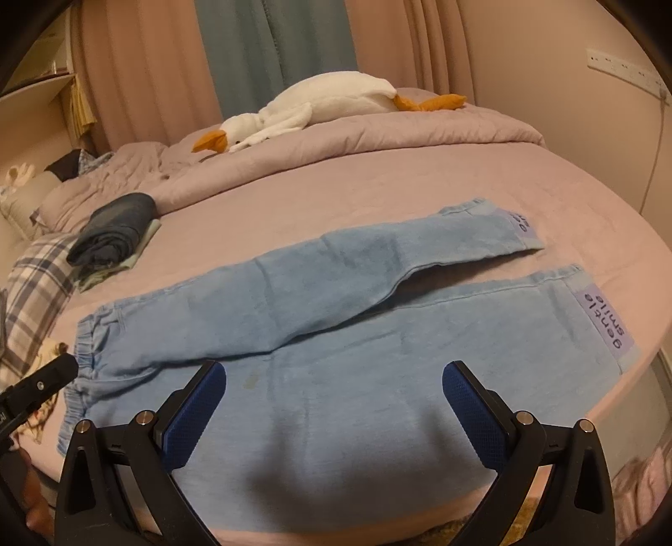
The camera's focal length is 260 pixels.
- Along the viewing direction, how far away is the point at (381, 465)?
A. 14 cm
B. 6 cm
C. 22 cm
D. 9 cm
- A.
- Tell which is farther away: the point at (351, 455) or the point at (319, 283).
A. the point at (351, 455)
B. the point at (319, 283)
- B.
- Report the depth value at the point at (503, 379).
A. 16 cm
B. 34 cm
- A.
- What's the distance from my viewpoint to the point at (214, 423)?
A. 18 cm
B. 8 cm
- A.
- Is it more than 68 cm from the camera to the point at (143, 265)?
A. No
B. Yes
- A.
